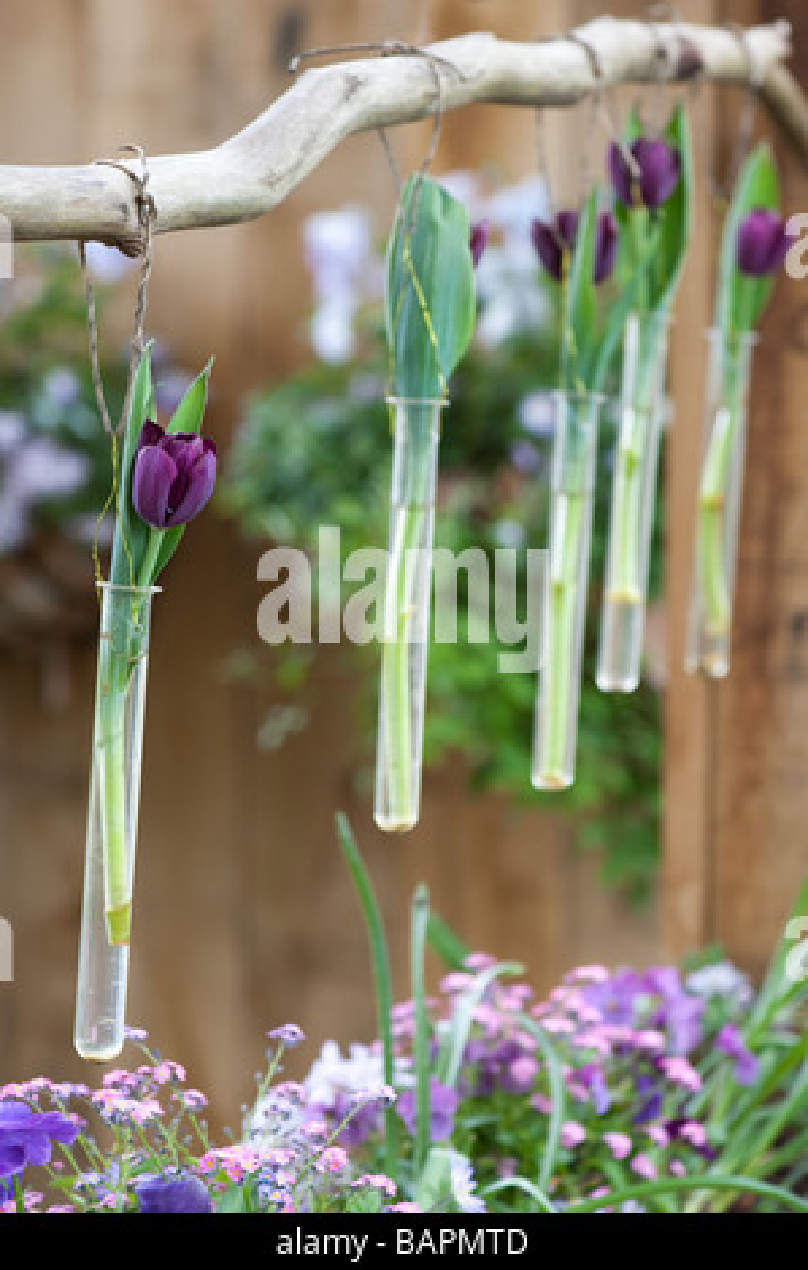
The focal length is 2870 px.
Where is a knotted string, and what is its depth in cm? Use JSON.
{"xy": [133, 347], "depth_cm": 116.6}
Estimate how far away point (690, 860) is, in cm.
198.7
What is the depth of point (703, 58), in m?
1.644
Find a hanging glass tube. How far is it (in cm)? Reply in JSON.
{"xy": [112, 822], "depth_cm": 119.5}
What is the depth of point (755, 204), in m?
1.665
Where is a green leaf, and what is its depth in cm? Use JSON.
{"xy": [428, 290], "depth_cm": 134.3}
